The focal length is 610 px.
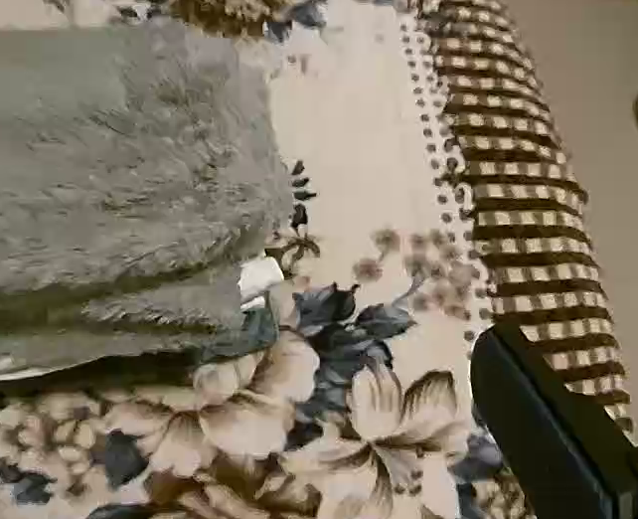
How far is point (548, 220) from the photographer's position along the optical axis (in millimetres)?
592

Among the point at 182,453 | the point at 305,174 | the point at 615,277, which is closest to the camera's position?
the point at 182,453

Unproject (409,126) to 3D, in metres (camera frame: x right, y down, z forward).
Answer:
(0.094, -0.132, 0.608)

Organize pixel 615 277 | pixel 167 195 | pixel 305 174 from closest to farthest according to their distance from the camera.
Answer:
1. pixel 167 195
2. pixel 305 174
3. pixel 615 277

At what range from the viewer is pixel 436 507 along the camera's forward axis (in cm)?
46.7

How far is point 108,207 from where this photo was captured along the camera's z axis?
328 millimetres

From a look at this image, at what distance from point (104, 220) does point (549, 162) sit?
1.600 feet

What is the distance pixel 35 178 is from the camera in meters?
0.329

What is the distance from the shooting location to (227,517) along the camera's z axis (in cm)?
44.4

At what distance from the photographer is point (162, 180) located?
33.9 centimetres

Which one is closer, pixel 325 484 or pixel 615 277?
pixel 325 484

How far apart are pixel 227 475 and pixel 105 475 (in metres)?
0.094

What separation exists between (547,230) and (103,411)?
1.457 feet

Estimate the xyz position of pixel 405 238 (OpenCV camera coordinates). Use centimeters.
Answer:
(8.0, -1.8, 55.6)

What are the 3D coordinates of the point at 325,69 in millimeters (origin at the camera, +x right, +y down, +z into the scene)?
(9, -203, 633)

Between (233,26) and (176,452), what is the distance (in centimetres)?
45.8

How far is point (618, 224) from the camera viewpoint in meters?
1.236

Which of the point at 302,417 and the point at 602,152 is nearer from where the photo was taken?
the point at 302,417

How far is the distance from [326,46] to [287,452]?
1.408 feet

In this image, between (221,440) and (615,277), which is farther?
(615,277)

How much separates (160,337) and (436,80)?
0.431m

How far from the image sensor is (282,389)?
0.490m

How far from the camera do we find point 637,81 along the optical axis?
1423 millimetres
